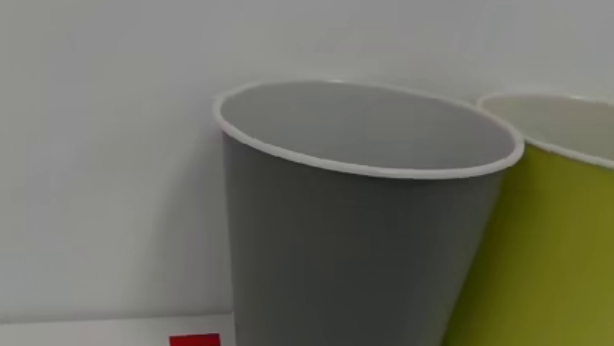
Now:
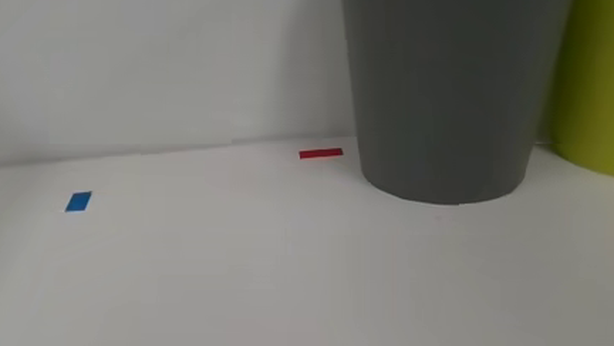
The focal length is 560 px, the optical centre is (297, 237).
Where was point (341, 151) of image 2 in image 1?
[219, 340]
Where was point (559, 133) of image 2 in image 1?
[452, 341]
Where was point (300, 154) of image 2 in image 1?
[171, 341]
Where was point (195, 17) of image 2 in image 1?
[51, 187]
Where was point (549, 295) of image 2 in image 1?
out of view
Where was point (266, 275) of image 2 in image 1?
out of view
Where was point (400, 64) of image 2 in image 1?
[286, 306]
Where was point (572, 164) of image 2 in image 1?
out of view
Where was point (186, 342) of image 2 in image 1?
out of view
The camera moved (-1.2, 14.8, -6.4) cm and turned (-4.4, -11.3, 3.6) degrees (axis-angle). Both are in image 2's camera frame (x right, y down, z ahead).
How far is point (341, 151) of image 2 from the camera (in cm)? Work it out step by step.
Match in image 1: (219, 340)
Lens distortion: small
Corrected for the turn = (219, 340) rotated by (4.4, 11.3, -3.6) degrees = (335, 297)
Shift in y = 297 - 151 = 146 px
Pixels from centre = 297 - 237 = 60 px
Depth = (focal length * move down - pixels from centre * move ahead) / shift = (560 * 14.8 - 60 * (-6.4)) / 146 = (8288 - (-384)) / 146 = 8672 / 146 = 59.4 cm
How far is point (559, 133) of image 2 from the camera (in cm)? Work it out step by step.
Match in image 1: (452, 341)
Lens distortion: small
Corrected for the turn = (452, 341) rotated by (4.4, 11.3, -3.6) degrees = (582, 289)
Shift in y = 289 - 133 = 156 px
Pixels from centre = 289 - 237 = 52 px
Depth = (focal length * move down - pixels from centre * move ahead) / shift = (560 * 14.8 - 52 * (-6.4)) / 156 = (8288 - (-332.8)) / 156 = 8620.8 / 156 = 55.3 cm
